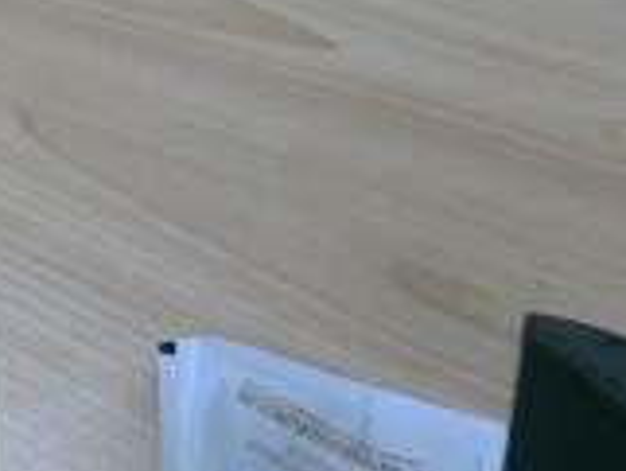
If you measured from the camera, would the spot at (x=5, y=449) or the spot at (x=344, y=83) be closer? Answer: the spot at (x=5, y=449)
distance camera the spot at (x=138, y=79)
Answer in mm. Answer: approximately 200 millimetres
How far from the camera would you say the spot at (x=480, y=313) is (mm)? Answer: approximately 172 millimetres
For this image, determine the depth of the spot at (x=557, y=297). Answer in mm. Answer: approximately 176 millimetres
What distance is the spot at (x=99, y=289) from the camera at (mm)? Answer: approximately 168 millimetres
